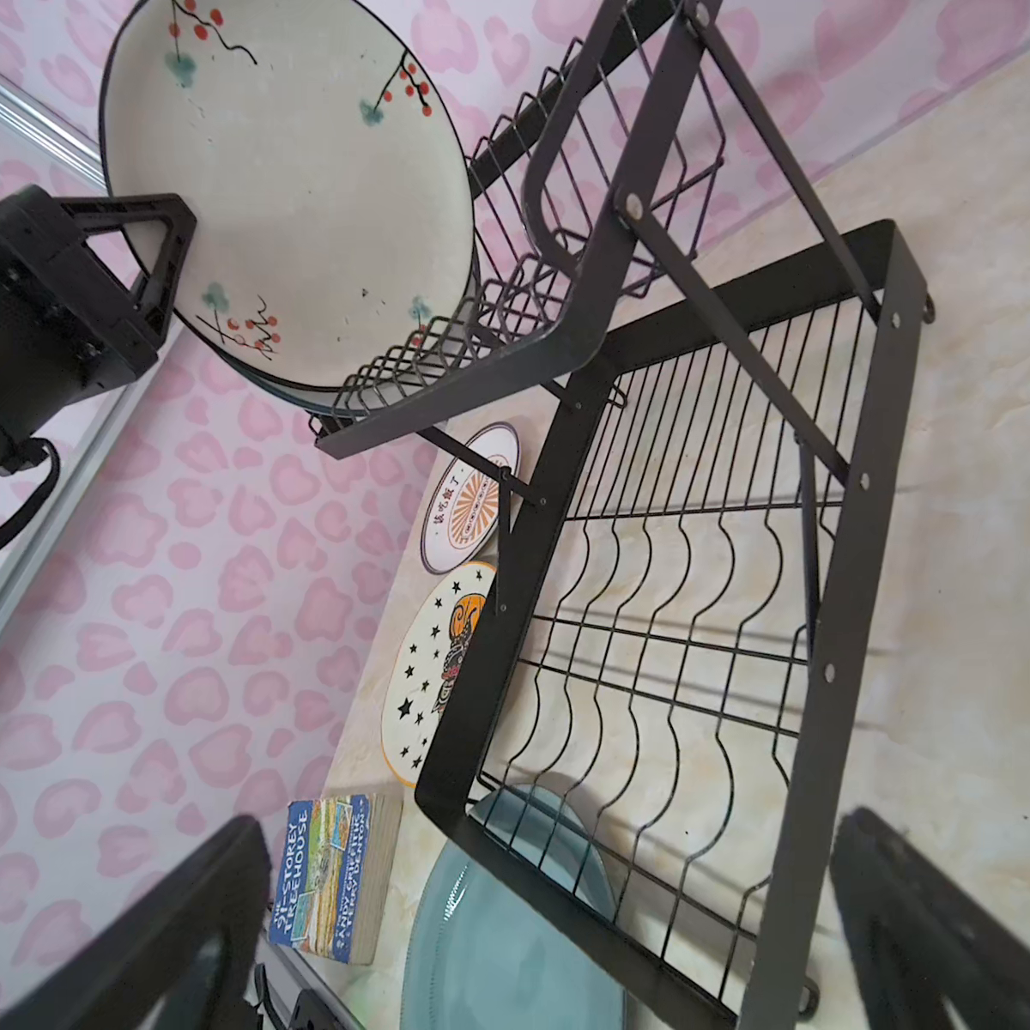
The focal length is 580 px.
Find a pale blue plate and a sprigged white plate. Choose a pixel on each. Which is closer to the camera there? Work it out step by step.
Pale blue plate: pixel (493, 971), depth ≈ 40.1 cm
Sprigged white plate: pixel (270, 105), depth ≈ 31.1 cm
Depths: 31.1 < 40.1
Closer: sprigged white plate
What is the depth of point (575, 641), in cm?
48.3
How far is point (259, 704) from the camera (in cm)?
77.8
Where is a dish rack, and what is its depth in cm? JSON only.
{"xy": [660, 677], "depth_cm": 40.5}
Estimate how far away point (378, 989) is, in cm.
49.1
